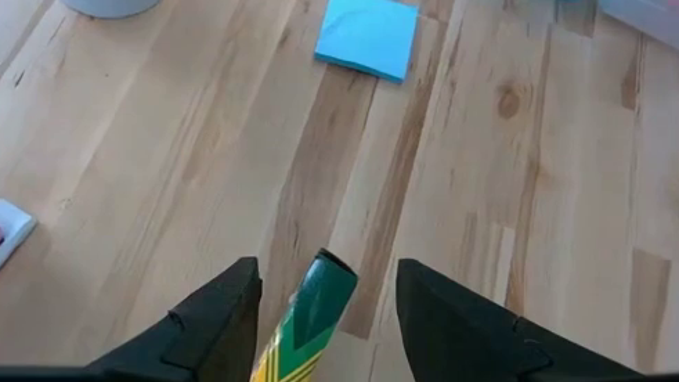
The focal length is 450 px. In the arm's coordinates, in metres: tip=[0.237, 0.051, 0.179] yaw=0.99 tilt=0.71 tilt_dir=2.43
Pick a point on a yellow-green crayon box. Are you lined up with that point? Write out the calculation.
Yellow-green crayon box: pixel (299, 352)
Spot straight below the gripper: (288, 328)
Offset right in the picture: about 0.006 m
Offset up in the picture: about -0.011 m
Picture right, in the arm's axes = (cos(yaw), sin(yaw)) = (cos(0.99), sin(0.99)) = (0.549, 0.836)
Picture up, in the arm's axes = (-sin(yaw), cos(yaw)) = (-0.836, 0.549)
Move = offset right * picture right + offset up * picture up = 0.006 * (0.549, 0.836) + (-0.011) * (-0.836, 0.549) = (0.012, -0.001) m
Goal = tip + move = (0.237, 0.051) + (0.012, -0.001) = (0.249, 0.050) m
Distance to move = sqrt(0.012^2 + (-0.001)^2) = 0.012 m
Lined up (within 0.02 m)? 0.012 < 0.02, so yes
